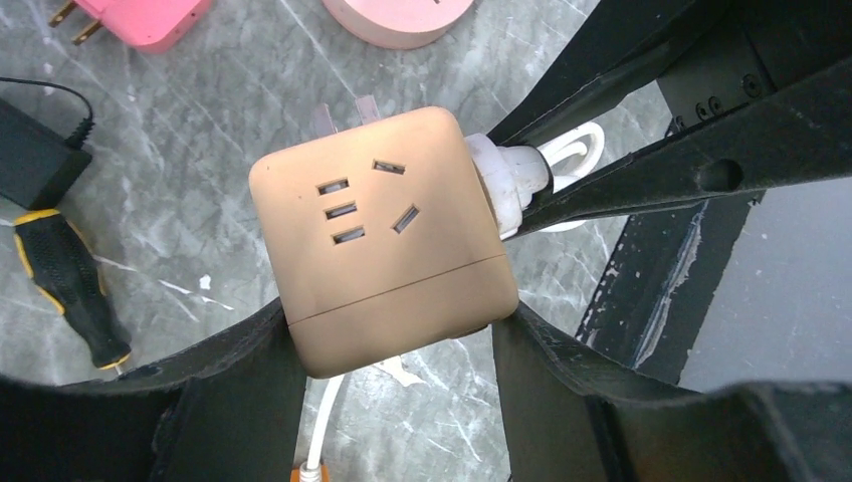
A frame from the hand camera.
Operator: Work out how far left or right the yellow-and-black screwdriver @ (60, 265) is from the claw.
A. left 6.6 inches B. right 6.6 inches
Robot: A
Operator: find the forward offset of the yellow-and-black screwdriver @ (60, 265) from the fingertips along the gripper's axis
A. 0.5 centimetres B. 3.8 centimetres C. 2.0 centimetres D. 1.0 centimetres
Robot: B
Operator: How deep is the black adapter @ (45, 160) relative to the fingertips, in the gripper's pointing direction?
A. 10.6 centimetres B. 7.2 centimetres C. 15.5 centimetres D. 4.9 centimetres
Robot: B
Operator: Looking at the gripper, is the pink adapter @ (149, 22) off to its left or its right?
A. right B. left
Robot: B
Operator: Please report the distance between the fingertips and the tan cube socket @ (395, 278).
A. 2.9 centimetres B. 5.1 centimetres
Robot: B
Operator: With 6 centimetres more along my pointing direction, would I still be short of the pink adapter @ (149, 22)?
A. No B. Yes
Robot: B
